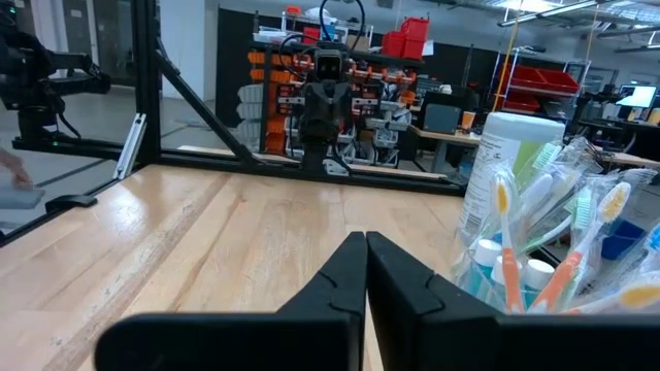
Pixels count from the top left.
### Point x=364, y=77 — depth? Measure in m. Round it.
2.2

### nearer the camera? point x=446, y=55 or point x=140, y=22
point x=140, y=22

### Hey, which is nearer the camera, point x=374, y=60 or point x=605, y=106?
point x=374, y=60

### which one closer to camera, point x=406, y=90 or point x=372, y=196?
point x=372, y=196

